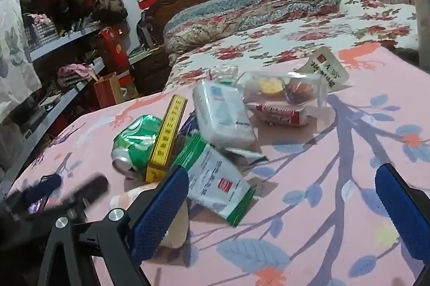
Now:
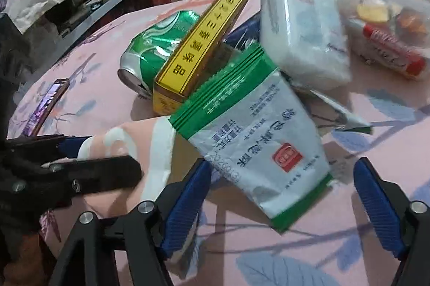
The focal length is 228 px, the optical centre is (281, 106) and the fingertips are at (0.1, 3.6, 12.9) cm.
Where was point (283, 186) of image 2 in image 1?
[228, 200]
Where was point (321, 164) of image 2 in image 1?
[243, 184]
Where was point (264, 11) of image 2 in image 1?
[197, 111]
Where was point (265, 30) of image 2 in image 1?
[200, 122]
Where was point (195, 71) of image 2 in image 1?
[168, 152]
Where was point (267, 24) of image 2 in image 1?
[200, 119]
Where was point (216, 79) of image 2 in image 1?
[180, 156]
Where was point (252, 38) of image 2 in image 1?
[194, 128]
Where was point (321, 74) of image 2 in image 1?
[236, 140]
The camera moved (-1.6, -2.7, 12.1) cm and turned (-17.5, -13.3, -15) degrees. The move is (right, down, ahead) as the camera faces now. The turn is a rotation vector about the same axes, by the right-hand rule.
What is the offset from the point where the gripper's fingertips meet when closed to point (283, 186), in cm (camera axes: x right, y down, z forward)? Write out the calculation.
Match in image 1: (228, 200)
Lens distortion: too large to triangulate
Depth ~ 11.6 cm
Right of the camera ~ 0.1 cm
Down from the camera ~ 4.3 cm
From the fingertips = (right, down, depth) - fingertips = (0.1, 4.3, 11.6) - (0.1, 3.6, 12.9) = (0.0, 0.7, -1.3) cm
Would the fingertips close on that exact spot? yes
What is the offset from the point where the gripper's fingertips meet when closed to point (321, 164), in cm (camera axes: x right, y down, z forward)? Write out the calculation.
Match in image 1: (243, 184)
Lens distortion: too large to triangulate
Depth ~ 12.0 cm
Right of the camera ~ 2.2 cm
Down from the camera ~ 3.2 cm
From the fingertips = (right, down, depth) - fingertips = (2.2, 3.2, 12.0) - (0.1, 3.6, 12.9) = (2.1, -0.4, -0.9) cm
Would the fingertips close on that exact spot? maybe
